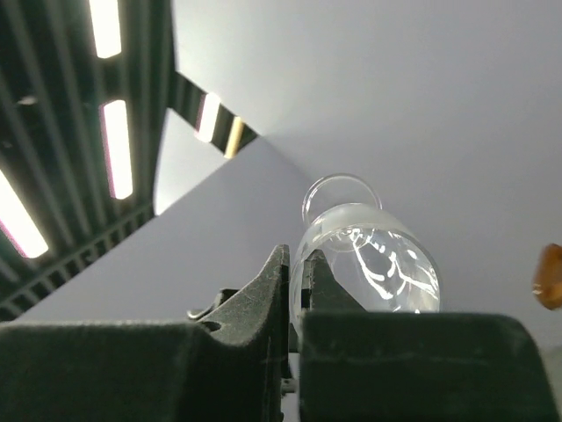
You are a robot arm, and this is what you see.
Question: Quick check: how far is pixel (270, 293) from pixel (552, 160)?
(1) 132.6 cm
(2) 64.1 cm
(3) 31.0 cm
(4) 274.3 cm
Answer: 2

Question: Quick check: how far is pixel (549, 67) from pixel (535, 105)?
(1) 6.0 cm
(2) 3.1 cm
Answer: 1

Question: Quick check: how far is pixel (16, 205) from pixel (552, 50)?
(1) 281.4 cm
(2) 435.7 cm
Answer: 1

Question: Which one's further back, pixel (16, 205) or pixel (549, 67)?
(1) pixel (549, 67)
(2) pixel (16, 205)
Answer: 2

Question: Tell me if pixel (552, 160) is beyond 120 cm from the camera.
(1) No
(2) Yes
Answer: 1

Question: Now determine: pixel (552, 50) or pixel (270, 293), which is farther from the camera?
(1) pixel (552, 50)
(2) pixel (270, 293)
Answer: 1

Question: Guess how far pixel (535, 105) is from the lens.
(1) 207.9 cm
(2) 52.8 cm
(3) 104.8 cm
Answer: 2

